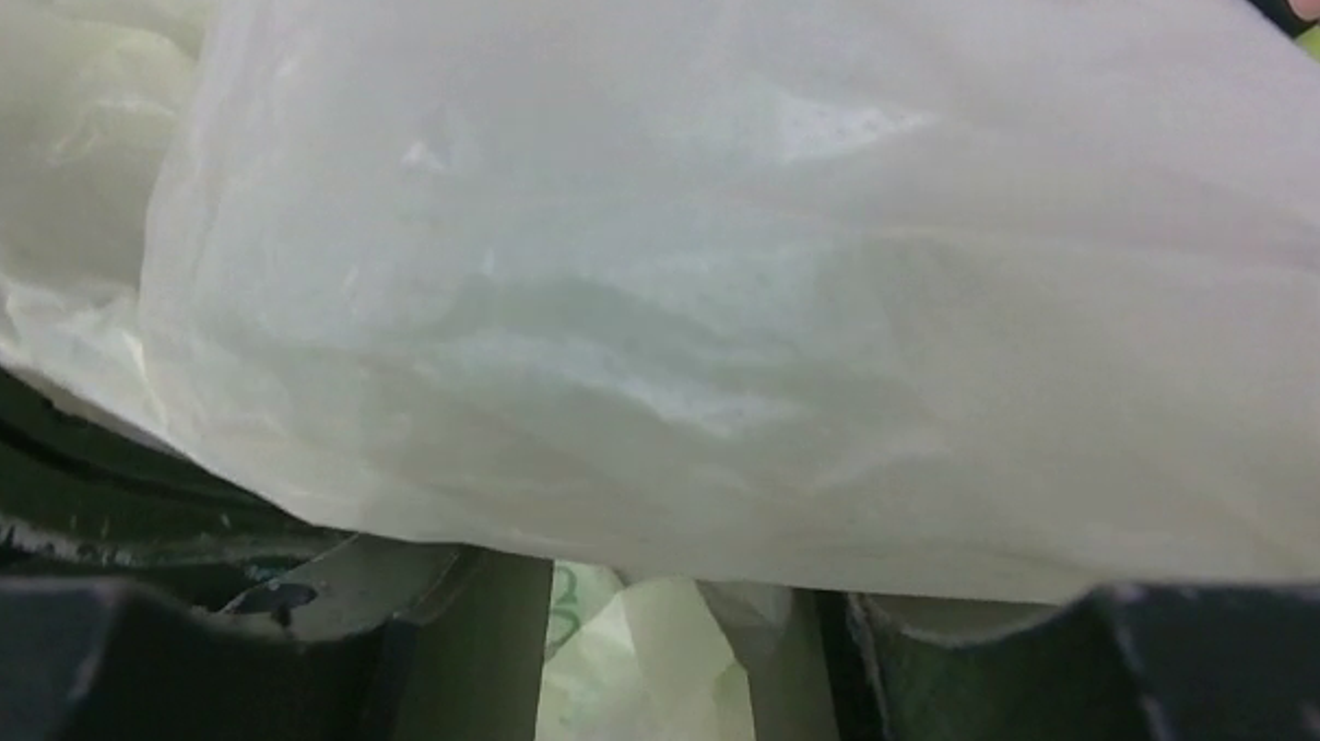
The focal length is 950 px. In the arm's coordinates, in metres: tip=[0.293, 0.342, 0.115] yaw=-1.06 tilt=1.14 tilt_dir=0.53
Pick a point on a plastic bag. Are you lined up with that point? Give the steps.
Plastic bag: pixel (774, 226)
Going straight down, the gripper lands at: (643, 420)
Gap right in the image: about 0.016 m
Gap up in the image: about 0.008 m
Image right, in the arm's axes = (cos(yaw), sin(yaw)) = (cos(-1.06), sin(-1.06)) = (0.489, -0.872)
Image up, in the arm's axes = (-sin(yaw), cos(yaw)) = (0.872, 0.489)
Move = gap right * image right + gap up * image up = 0.016 * (0.489, -0.872) + 0.008 * (0.872, 0.489) = (0.015, -0.010) m
Goal = tip + move = (0.293, 0.342) + (0.015, -0.010) = (0.308, 0.332) m
Distance to move = sqrt(0.015^2 + (-0.010)^2) = 0.018 m
Lined up (within 0.02 m)? 0.018 < 0.02, so yes
